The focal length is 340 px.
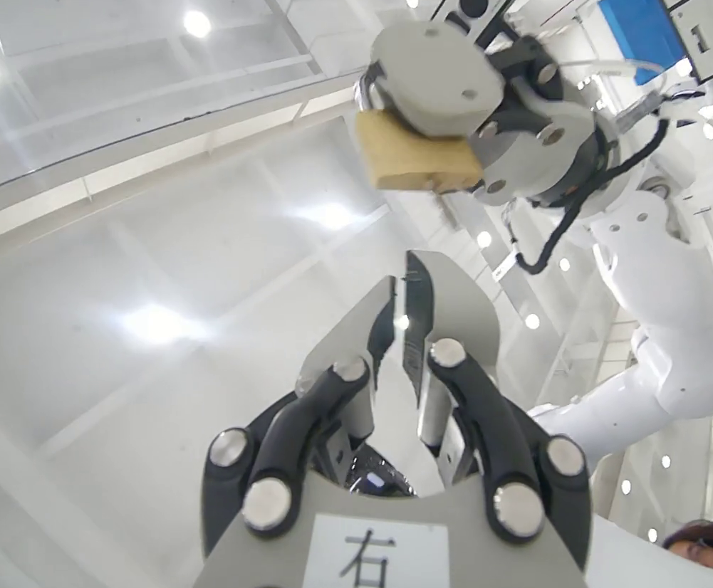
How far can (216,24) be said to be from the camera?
3.291m

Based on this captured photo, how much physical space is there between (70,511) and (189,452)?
79.3 centimetres

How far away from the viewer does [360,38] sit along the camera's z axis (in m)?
3.848

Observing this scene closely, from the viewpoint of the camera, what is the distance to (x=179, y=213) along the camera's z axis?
302.9cm

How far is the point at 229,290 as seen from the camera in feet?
10.362

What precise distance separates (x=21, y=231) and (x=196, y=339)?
1.456m

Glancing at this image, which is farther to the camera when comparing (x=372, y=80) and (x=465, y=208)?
(x=465, y=208)

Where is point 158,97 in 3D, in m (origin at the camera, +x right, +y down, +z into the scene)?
(-1.785, -1.774, 2.998)

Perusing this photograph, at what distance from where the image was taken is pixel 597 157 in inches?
7.27

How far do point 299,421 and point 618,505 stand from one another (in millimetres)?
5286

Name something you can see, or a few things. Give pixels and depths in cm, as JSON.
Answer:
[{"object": "padlock", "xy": [411, 153], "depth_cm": 11.9}]

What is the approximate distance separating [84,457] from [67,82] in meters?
2.939

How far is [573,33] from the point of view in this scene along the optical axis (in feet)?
14.609

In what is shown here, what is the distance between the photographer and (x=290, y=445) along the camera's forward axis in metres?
0.069

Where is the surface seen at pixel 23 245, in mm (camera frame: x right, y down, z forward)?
(-2388, -340, 2428)

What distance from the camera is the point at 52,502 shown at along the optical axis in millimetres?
2208

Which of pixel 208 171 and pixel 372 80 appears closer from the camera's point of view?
pixel 372 80

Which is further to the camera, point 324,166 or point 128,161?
point 324,166
